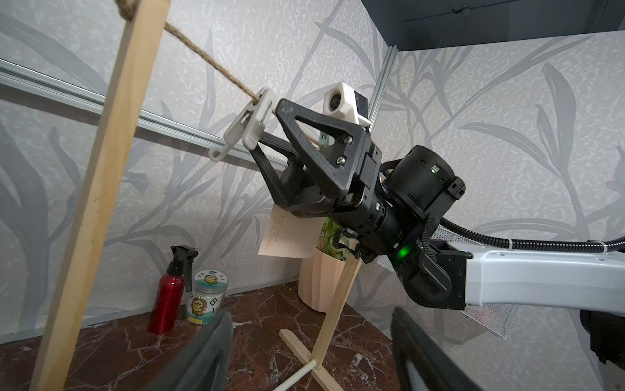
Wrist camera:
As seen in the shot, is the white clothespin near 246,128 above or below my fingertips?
above
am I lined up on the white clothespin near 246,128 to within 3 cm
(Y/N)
N
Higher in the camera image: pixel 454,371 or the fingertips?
the fingertips
